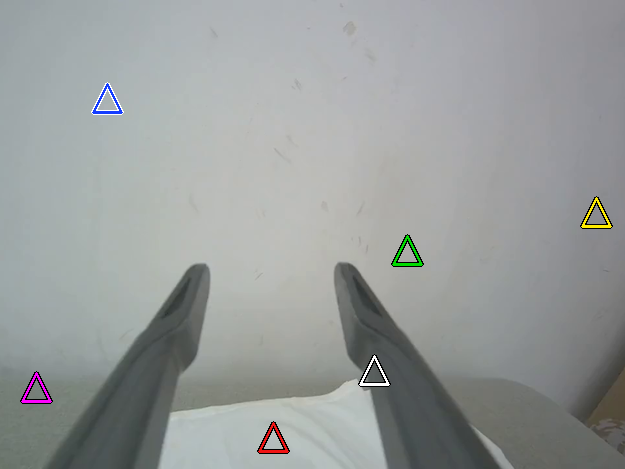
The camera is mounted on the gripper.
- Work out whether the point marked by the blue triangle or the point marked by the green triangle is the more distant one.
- The point marked by the green triangle.
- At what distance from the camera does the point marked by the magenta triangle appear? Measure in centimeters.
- Approx. 35.6 centimetres.
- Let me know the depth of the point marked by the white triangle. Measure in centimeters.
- Approx. 7.5 centimetres.
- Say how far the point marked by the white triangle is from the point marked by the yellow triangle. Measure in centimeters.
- Approx. 88.2 centimetres.
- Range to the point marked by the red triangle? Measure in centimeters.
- Approx. 36.7 centimetres.
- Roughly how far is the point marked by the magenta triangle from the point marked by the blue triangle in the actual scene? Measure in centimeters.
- Approx. 36.6 centimetres.
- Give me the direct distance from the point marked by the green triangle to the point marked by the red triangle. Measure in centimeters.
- Approx. 37.3 centimetres.
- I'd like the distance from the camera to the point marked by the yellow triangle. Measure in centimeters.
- Approx. 72.1 centimetres.
